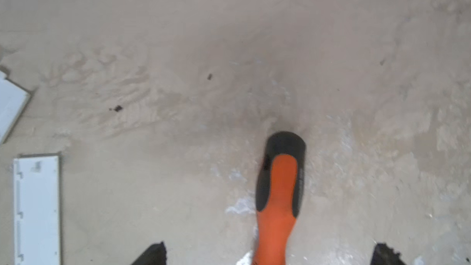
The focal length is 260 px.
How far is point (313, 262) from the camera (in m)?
0.184
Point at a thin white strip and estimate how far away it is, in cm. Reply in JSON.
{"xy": [34, 170], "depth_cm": 17.5}
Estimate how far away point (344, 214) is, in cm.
18.6
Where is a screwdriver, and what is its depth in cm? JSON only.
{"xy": [281, 173], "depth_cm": 15.6}
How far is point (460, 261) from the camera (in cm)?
18.8
